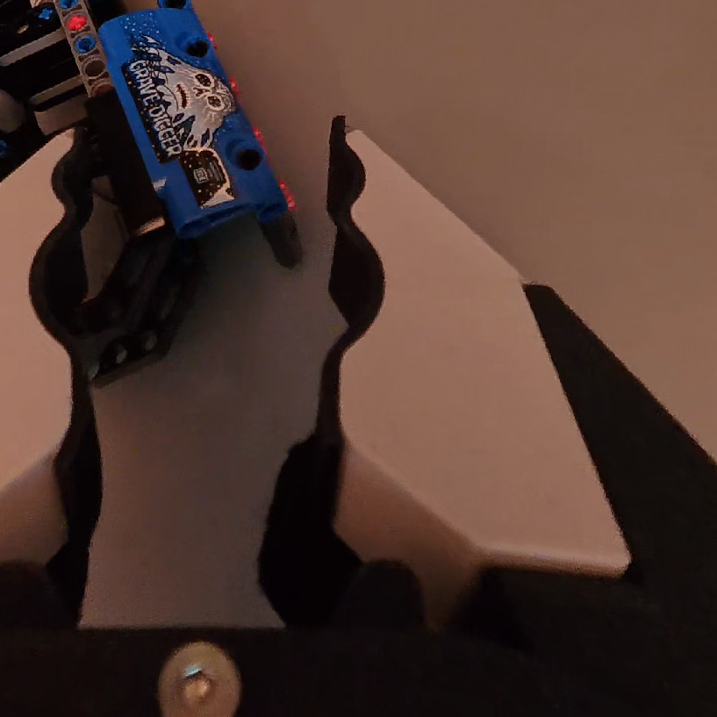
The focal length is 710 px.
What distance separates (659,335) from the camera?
0.525ft

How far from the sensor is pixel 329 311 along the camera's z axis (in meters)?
0.181

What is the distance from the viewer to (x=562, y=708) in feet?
0.194

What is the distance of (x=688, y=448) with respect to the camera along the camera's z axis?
0.275 feet

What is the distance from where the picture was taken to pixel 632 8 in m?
0.171

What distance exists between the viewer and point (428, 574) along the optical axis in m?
0.075

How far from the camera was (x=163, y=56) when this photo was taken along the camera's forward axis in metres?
0.140
